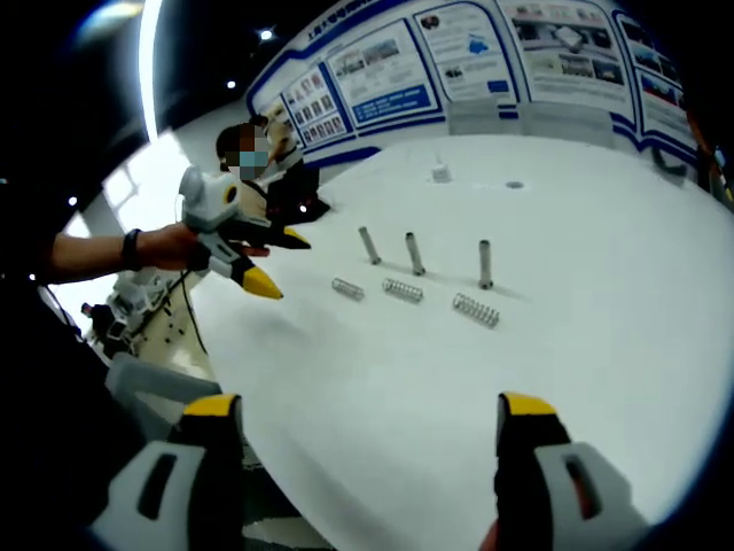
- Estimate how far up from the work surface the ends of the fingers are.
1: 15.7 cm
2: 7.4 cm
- 2
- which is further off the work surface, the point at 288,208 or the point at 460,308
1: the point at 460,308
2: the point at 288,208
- 2
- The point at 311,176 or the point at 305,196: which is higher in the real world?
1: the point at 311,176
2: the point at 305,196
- 1
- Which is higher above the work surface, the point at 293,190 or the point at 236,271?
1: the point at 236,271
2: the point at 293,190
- 1
